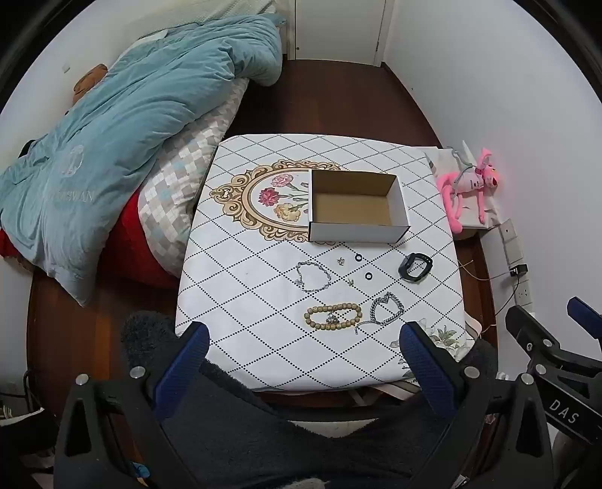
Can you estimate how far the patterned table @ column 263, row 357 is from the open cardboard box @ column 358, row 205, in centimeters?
35.0 cm.
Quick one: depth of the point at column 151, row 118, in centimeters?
37.9 cm.
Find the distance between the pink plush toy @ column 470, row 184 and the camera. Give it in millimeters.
752 mm.
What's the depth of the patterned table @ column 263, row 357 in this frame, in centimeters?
35.7 cm.
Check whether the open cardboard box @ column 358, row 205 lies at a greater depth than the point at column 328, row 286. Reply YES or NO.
YES.
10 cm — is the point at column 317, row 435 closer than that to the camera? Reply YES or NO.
NO.
